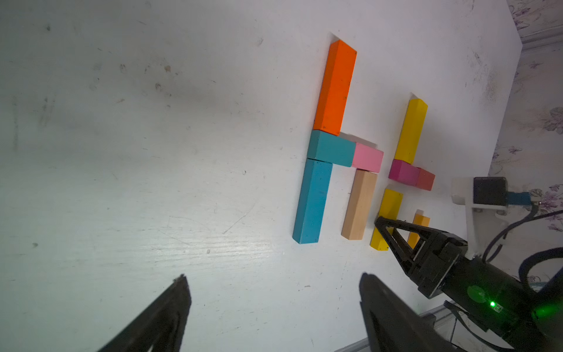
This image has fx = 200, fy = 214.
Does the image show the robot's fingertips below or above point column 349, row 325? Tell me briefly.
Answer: The robot's fingertips appear above point column 349, row 325 in the image.
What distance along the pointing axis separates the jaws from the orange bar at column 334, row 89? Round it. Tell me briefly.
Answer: About 16 cm, forward only.
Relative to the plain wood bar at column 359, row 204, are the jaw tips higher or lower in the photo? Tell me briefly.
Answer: In the photo, the jaw tips appear lower than the plain wood bar at column 359, row 204.
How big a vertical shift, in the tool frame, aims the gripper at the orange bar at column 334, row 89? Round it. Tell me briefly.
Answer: Just 7 cm up.
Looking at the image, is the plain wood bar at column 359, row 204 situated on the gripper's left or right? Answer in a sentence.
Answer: Pretty sure it's right.
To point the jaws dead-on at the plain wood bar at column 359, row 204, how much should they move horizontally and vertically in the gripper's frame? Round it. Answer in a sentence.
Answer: It's 11 cm right and 7 cm down.
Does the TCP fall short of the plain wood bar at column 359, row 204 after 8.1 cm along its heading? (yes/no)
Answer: Yes.
